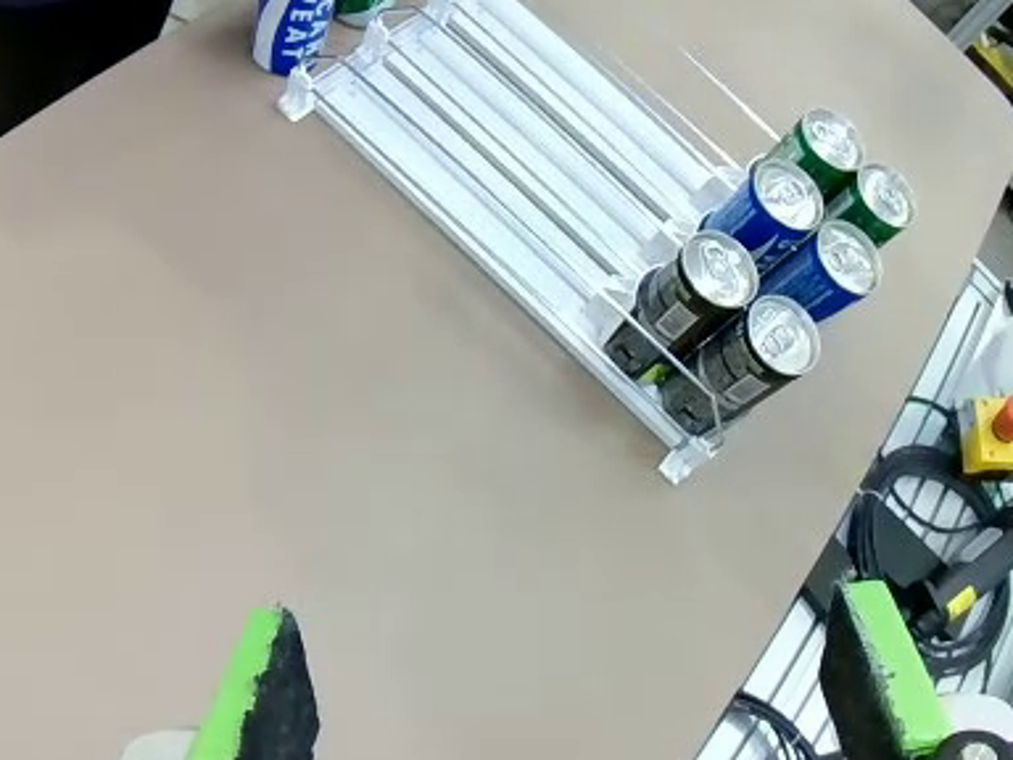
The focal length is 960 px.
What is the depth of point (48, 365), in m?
0.523
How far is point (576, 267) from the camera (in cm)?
66.5
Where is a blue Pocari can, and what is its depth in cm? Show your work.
Pixel: (774, 212)
Endpoints: (740, 187), (800, 238)
Apparent size = sqrt((800 - 740)^2 + (238 - 187)^2) = 79 px
Physical size: about 4.9 cm
Depth = focal length * physical size / apparent size = 960 * 4.9 / 79 = 59.5 cm
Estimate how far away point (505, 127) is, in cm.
69.6
